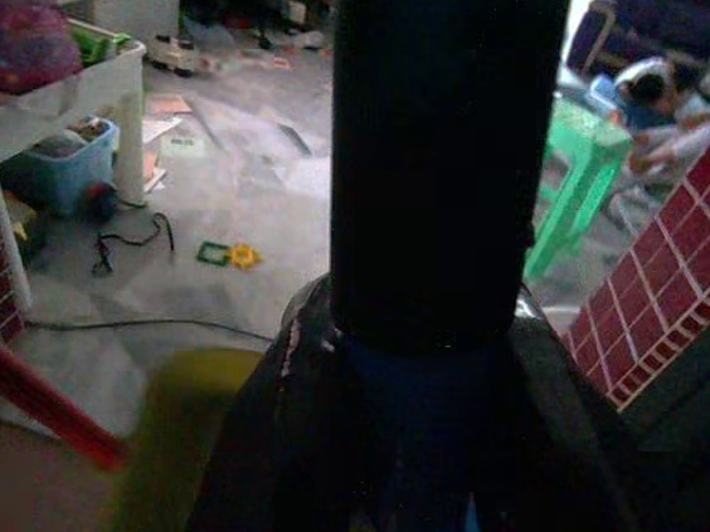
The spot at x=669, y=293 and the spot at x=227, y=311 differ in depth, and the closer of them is the spot at x=669, y=293.
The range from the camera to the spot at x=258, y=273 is 1.177 meters.
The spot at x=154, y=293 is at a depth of 1.054 meters.
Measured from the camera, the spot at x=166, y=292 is 1.065 meters away.
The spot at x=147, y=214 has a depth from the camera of 1.227 meters.
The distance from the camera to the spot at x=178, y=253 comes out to 1.158 meters.
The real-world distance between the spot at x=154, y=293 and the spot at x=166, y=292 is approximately 0.025 meters.
